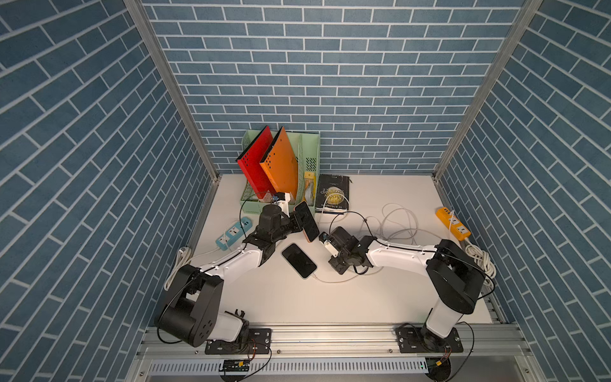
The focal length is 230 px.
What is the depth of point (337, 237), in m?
0.715
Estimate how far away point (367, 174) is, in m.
1.277
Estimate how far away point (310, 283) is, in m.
0.878
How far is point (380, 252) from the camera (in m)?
0.604
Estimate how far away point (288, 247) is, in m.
0.962
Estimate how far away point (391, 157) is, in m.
1.189
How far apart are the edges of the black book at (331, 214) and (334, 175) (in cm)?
23.0
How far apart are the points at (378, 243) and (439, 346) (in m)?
0.350
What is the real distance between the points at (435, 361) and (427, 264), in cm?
47.3
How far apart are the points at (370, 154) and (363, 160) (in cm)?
5.5
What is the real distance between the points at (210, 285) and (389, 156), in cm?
99.9
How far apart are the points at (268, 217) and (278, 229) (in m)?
0.091
